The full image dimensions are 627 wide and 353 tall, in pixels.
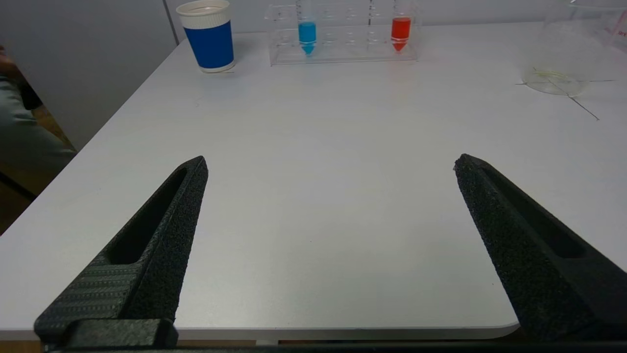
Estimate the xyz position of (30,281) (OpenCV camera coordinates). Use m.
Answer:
(-0.216, 0.083, 0.241)

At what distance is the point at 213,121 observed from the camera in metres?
0.399

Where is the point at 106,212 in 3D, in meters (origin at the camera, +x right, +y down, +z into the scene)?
(-0.190, 0.035, 0.292)

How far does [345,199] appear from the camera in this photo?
0.288m

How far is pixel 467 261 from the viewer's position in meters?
0.235

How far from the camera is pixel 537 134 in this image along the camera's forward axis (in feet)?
1.133

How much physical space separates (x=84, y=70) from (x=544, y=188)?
952 millimetres

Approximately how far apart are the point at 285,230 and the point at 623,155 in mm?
343

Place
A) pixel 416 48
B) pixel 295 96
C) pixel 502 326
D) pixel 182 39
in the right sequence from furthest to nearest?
pixel 182 39, pixel 416 48, pixel 295 96, pixel 502 326

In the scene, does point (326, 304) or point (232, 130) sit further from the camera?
point (232, 130)

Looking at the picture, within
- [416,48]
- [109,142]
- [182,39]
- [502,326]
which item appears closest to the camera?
[502,326]

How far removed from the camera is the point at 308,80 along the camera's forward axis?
0.471 meters

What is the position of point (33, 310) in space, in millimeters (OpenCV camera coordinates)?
(-198, 97, 224)

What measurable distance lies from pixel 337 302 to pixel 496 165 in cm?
21.4

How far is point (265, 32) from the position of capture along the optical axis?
656 mm

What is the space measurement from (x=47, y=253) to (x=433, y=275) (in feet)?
1.016

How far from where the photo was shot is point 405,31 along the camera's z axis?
485 millimetres

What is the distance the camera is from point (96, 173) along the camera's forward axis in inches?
13.14

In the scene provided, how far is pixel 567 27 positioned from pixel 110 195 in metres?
0.548

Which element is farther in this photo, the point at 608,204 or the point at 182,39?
the point at 182,39

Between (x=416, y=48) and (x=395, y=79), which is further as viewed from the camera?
(x=416, y=48)

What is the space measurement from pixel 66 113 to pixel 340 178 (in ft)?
3.028

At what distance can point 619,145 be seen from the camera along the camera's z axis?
324 mm
